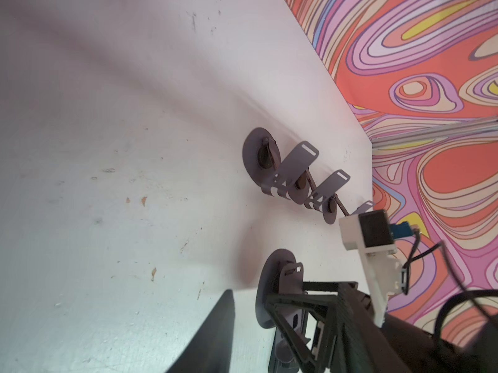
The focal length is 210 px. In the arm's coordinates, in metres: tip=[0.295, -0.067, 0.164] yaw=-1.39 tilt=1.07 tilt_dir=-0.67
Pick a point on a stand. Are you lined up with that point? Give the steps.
Stand: pixel (270, 283)
Going straight down, the gripper lands at: (140, 261)
Offset right in the image ≈ 0.112 m
Offset up in the image ≈ -0.035 m
Image right, in the arm's axes = (cos(yaw), sin(yaw)) = (cos(-1.39), sin(-1.39)) = (0.180, -0.984)
Image up, in the arm's axes = (-sin(yaw), cos(yaw)) = (0.984, 0.180)
Move = offset right * image right + offset up * image up = 0.112 * (0.180, -0.984) + (-0.035) * (0.984, 0.180) = (-0.014, -0.117) m
Target = tip + move = (0.295, -0.067) + (-0.014, -0.117) = (0.281, -0.184) m
Distance to move = sqrt((-0.014)^2 + (-0.117)^2) = 0.118 m
Lined up (within 0.02 m)? 0.118 >= 0.02, so no
